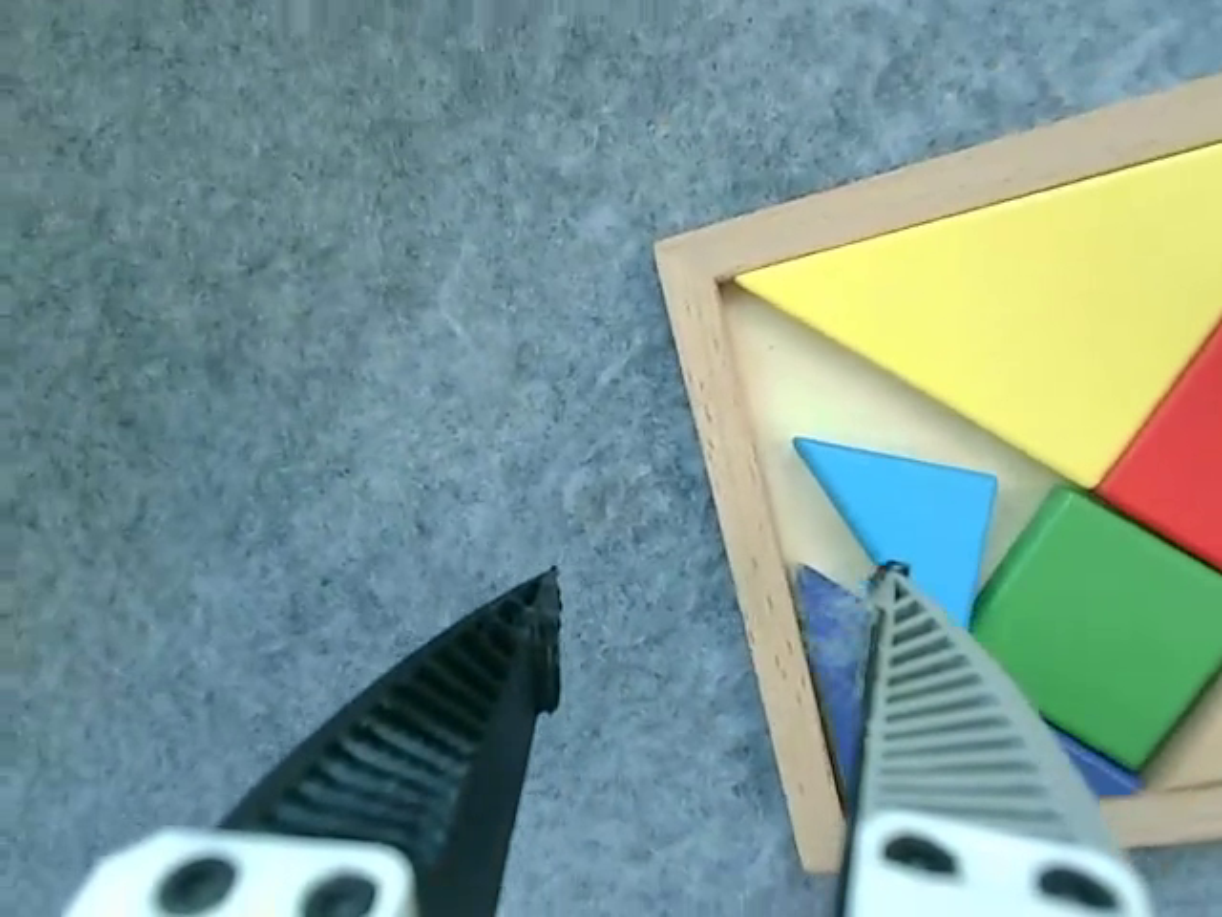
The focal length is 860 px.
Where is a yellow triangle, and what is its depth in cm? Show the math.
Position in the image: (1045, 314)
Opposite edges: (978, 210), (1047, 463)
Size in the image = sqrt((1047 - 978)^2 + (463 - 210)^2) = 262 px
Actual size: about 4.3 cm
Depth = focal length * actual size / size in the image = 860 * 4.3 / 262 = 14.1 cm
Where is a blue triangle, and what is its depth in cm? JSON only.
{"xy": [919, 514], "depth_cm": 15.0}
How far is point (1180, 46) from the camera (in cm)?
14.1
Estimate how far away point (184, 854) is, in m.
0.074
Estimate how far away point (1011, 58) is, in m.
0.147
